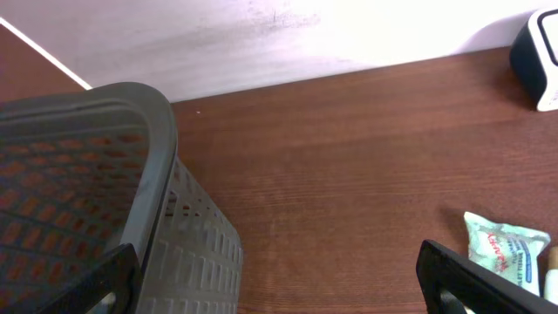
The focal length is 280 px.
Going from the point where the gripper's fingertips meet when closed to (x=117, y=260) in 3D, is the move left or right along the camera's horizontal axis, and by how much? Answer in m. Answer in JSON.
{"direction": "left", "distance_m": 0.048}

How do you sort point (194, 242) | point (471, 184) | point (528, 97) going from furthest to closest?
point (528, 97) → point (471, 184) → point (194, 242)

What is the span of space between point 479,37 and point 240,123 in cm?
44.4

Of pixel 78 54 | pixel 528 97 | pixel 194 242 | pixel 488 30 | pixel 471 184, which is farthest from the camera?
pixel 78 54

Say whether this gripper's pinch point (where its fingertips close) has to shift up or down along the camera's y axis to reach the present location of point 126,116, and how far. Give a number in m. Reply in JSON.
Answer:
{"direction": "up", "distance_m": 0.066}

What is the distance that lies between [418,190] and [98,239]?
1.573ft

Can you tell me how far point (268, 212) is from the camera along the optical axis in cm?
45.1

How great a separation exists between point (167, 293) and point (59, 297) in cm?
15.4

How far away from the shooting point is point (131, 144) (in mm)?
259

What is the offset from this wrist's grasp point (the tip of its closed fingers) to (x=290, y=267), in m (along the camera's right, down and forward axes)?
(0.017, 0.122, 0.307)

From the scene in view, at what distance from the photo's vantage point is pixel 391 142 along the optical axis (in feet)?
1.492

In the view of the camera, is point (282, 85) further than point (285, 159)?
Yes

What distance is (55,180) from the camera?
0.337 meters

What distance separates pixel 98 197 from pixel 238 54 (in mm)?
329

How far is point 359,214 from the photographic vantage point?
1.356ft

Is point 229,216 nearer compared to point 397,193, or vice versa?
point 397,193

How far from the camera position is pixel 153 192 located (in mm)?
164

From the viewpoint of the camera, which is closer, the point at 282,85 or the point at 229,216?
the point at 229,216

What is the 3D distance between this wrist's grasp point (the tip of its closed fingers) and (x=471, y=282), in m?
0.055

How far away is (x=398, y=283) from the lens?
1.178 feet

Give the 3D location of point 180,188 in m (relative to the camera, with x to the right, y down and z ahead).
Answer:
(-0.081, 0.025, 0.231)

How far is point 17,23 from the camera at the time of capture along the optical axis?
1.547 feet

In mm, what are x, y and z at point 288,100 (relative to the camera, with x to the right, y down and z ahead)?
(16, -111, 550)

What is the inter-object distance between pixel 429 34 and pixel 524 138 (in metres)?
0.217

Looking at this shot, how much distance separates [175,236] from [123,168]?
136 mm

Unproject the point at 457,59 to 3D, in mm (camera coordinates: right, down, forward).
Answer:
(315, -174, 497)

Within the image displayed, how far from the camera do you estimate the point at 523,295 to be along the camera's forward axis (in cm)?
6.1
